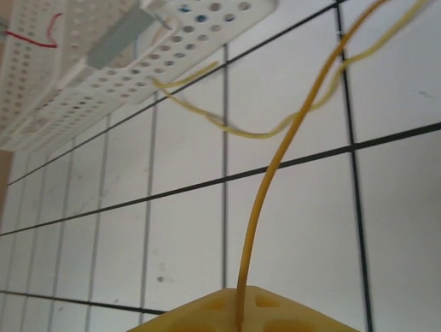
The spot at pixel (336, 30) is how far from the camera? A rough figure will do.
21 cm
Let me know the depth of the spot at pixel (176, 37). A rough figure will do.
28 cm
Pick the farther one: the spot at pixel (242, 170) or the spot at pixel (25, 89).
The spot at pixel (25, 89)
Tell me the distance from the viewpoint to the spot at pixel (434, 274). A rough figure will do.
15 cm
